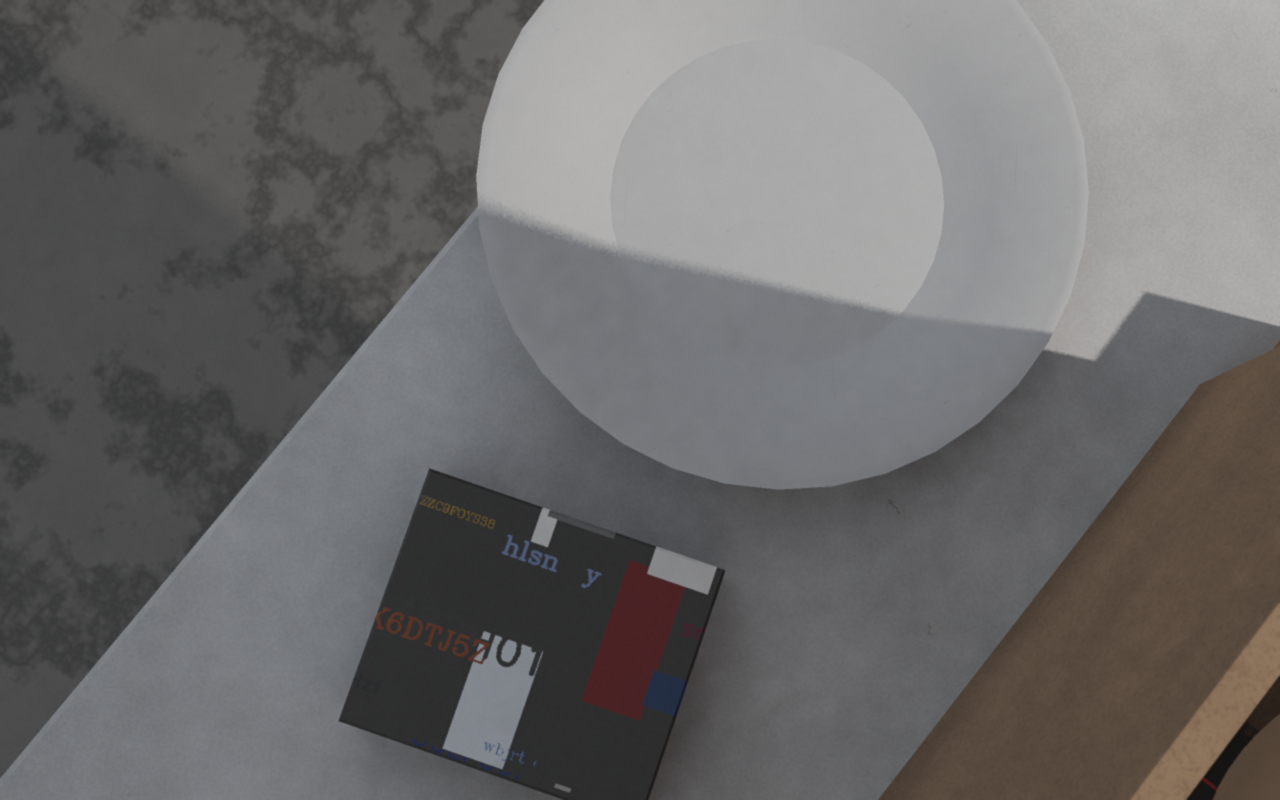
- Please compute the straight-line distance between the box at pixel (532, 644) and the plate at pixel (782, 223).
[A] 14.0 centimeters [B] 9.8 centimeters
- A
- Where along the depth axis is the box at pixel (532, 644), counting from the camera?
[A] 320.9 centimeters [B] 51.3 centimeters [C] 94.5 centimeters [D] 174.1 centimeters
- B
- If I'm looking through this camera, how far away is the plate at pixel (782, 223)?
[A] 32.3 centimeters [B] 95.0 centimeters [C] 55.4 centimeters [D] 18.8 centimeters
- C
- Depth reading at the spot at pixel (107, 787)?
[A] 53.4 centimeters [B] 98.7 centimeters [C] 182.3 centimeters
- A
- Are the camera and the spot at pixel (1174, 300) separated by more than 73 centimeters?
[A] No [B] Yes
- A
- depth of the spot at pixel (756, 9)
[A] 28.7 centimeters [B] 108.8 centimeters [C] 55.8 centimeters [D] 14.7 centimeters
- C
